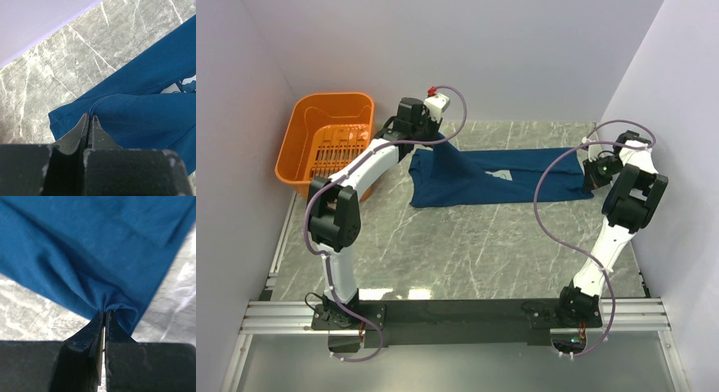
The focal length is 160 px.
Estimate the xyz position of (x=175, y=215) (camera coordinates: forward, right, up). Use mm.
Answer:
(111, 56, 58)

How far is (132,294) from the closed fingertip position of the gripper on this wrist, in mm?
31

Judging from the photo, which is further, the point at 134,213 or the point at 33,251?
the point at 33,251

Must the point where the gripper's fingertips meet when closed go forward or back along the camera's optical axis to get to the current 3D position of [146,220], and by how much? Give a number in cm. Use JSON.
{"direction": "back", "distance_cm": 3.1}

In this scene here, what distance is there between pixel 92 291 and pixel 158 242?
0.073 metres

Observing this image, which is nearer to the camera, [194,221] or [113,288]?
[194,221]

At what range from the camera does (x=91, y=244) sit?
14.5 cm

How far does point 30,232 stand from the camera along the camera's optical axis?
0.510 ft

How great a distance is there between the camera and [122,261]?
143mm

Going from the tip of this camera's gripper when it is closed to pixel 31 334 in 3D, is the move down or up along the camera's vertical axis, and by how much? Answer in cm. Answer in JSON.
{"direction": "down", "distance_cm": 3.8}

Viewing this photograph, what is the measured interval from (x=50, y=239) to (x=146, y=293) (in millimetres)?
104

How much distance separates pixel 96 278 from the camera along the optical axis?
15.8cm

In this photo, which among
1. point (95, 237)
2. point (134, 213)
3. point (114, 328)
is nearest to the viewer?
point (114, 328)

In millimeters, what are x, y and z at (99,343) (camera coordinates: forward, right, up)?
(74, 1, -23)

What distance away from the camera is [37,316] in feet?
0.691

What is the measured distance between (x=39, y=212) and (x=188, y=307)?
16.2 cm

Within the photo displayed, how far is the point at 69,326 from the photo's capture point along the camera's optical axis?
201 mm

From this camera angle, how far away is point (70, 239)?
5.90 inches

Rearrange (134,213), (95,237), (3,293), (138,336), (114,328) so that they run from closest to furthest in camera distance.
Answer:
1. (114,328)
2. (134,213)
3. (95,237)
4. (138,336)
5. (3,293)

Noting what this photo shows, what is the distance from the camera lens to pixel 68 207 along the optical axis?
0.137 meters

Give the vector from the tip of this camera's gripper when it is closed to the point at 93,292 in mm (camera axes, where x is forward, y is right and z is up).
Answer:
(4, -11, 19)

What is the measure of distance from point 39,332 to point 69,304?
79mm

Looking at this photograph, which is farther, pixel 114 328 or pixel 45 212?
pixel 45 212

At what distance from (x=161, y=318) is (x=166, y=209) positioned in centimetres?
9.8

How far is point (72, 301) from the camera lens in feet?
0.569

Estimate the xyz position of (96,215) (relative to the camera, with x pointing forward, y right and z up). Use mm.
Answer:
(132, -1, 65)
